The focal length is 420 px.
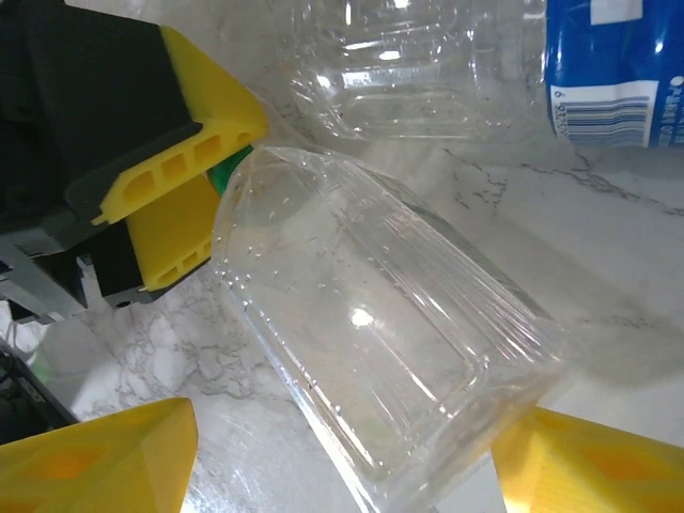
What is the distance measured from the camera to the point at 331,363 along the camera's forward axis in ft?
0.543

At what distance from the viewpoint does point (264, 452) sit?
0.649ft

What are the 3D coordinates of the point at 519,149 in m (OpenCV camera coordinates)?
(0.058, -0.036, 0.136)

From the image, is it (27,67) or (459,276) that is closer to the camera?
(27,67)

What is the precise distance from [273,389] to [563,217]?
0.141 m

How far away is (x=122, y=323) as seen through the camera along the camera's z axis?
0.891 ft

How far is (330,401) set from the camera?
163 millimetres

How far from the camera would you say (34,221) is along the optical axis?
0.100m

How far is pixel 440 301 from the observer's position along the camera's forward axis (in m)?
0.143

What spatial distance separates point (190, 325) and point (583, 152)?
200 millimetres

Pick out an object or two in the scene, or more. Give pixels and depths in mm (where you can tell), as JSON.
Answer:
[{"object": "blue-labelled bottle", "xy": [609, 74], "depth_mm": 78}, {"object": "clear crushed bottle", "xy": [373, 331]}]

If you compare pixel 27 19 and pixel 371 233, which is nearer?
pixel 27 19

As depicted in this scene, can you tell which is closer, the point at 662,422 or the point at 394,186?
the point at 662,422

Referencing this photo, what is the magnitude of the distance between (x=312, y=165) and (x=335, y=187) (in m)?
0.014

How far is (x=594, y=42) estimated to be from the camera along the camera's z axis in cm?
7.7

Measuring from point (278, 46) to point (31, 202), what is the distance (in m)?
0.137

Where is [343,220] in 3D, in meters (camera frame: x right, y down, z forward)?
(0.001, -0.015, 0.163)

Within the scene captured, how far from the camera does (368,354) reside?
6.20 inches
